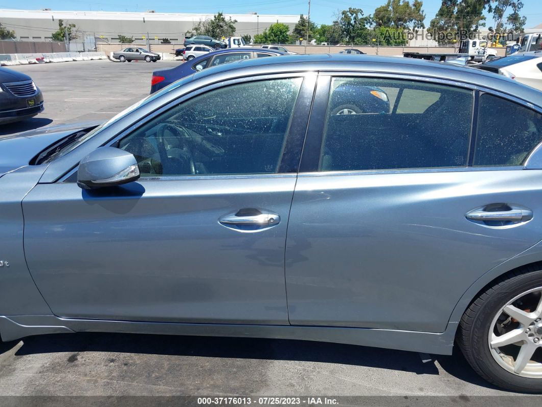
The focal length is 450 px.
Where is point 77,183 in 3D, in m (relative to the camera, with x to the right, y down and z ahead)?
(-0.96, -0.10, 2.22)

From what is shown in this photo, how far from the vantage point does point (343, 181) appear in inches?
84.9

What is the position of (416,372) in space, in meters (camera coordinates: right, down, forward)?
(0.85, 0.98, 2.60)

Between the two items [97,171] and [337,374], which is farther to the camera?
[337,374]

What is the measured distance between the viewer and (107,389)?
2.44 metres

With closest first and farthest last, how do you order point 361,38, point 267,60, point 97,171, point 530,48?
point 97,171 → point 267,60 → point 530,48 → point 361,38

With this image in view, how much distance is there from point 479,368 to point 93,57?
5080 centimetres

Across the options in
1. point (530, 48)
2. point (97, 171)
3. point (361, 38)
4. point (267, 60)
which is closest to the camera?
point (97, 171)

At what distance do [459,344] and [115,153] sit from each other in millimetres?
1999

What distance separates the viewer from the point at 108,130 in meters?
2.31

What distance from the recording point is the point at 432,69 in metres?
2.28

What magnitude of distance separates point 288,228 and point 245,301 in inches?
18.0

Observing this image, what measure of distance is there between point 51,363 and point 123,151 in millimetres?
1433

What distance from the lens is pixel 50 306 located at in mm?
2354

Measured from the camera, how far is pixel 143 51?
46125 mm

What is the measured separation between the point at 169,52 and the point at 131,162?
205 feet

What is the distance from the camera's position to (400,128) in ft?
7.48

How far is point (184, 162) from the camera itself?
2.35 meters

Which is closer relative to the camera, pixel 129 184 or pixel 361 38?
pixel 129 184

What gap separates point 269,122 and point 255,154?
18 cm

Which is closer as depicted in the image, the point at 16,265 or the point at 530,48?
the point at 16,265

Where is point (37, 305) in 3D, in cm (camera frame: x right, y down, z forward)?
(-123, 54, 235)

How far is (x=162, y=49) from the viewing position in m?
62.9
